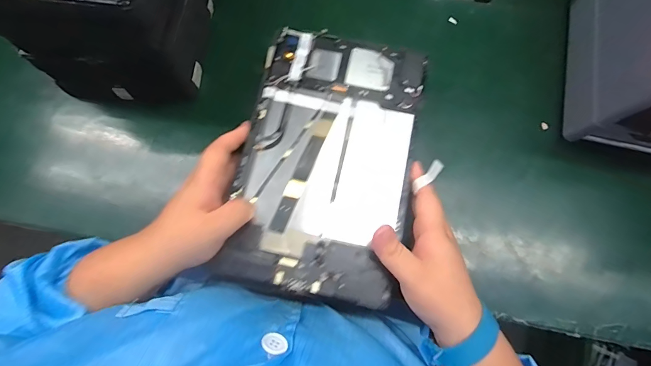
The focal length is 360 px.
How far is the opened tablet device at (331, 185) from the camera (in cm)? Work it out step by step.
Edge pixels: (361, 42), (300, 295)
True span: about 22.9 cm
Apparent span = sqrt((361 - 300)^2 + (295 - 42)^2) = 260 px
Depth = focal length * true span / apparent span = 360 * 22.9 / 260 = 31.7 cm
